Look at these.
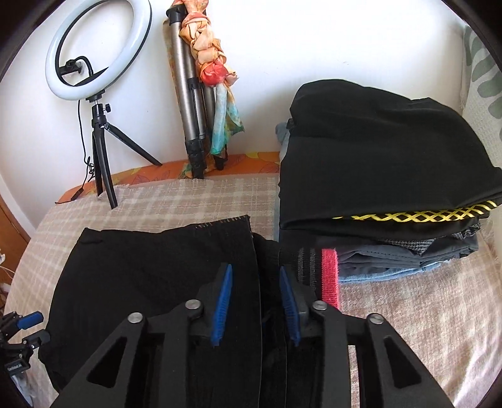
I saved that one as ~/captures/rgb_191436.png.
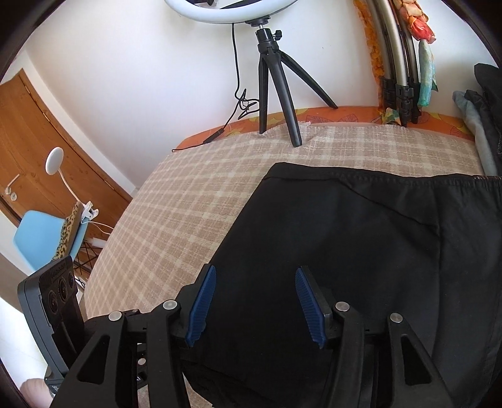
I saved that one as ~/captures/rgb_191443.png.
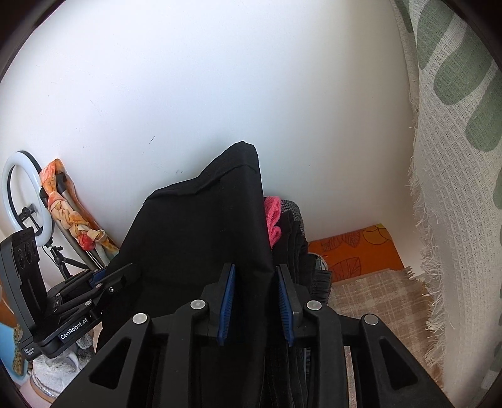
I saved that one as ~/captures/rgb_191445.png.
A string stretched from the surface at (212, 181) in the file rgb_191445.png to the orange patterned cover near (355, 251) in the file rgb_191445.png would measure 24 centimeters.
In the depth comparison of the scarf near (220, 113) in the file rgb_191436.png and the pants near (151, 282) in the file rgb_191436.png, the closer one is the pants.
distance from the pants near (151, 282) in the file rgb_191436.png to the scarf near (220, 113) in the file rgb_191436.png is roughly 23 centimeters
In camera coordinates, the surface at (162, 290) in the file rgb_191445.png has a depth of 15 centimeters.
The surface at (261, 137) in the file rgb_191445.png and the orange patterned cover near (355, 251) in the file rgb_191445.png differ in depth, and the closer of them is the surface at (261, 137) in the file rgb_191445.png.
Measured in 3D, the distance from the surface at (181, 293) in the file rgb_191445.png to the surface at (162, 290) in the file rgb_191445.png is 2 centimeters.
